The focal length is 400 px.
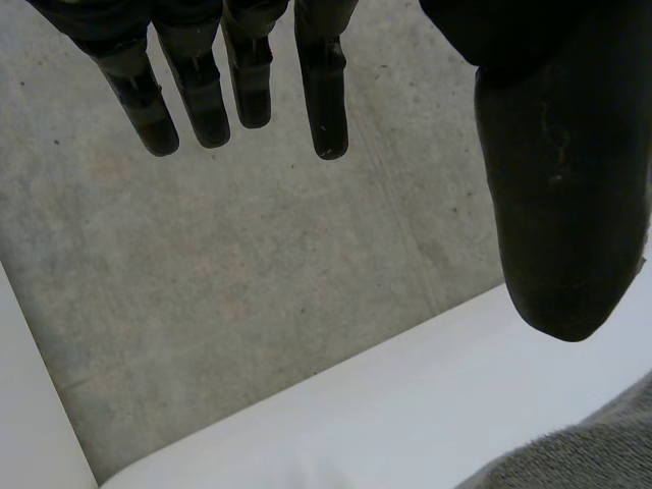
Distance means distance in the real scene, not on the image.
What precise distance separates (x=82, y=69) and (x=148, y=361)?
0.44 m

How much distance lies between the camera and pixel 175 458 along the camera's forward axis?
20.78 inches

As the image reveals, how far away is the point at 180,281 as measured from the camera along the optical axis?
0.59m

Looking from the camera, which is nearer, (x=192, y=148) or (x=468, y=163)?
(x=192, y=148)

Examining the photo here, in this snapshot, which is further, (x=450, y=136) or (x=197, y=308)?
(x=450, y=136)

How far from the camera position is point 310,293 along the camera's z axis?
0.63m

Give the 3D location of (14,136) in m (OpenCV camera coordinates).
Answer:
(-0.440, -0.158, 0.559)

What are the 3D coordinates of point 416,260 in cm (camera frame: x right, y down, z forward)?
(14.9, 2.1, 67.1)

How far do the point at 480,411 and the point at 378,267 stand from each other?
0.989 feet

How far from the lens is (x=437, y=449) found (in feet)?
1.21

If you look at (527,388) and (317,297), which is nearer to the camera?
(527,388)

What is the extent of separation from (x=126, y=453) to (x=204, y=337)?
0.19m

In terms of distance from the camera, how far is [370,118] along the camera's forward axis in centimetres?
66.7

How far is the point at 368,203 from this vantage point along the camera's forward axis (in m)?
0.66

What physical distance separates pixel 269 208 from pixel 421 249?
0.26 m

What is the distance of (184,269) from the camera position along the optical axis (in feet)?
1.95

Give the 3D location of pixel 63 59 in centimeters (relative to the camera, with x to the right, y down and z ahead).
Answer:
(-38.3, -27.4, 57.6)

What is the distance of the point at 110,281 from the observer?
574mm

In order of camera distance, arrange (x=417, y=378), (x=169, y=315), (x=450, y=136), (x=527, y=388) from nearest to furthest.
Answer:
1. (x=527, y=388)
2. (x=417, y=378)
3. (x=169, y=315)
4. (x=450, y=136)

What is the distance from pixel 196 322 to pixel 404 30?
0.60 metres

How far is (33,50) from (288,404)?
2.048 ft

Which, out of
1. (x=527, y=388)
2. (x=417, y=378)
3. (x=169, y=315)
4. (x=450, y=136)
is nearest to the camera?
(x=527, y=388)

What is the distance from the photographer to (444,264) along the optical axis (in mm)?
681
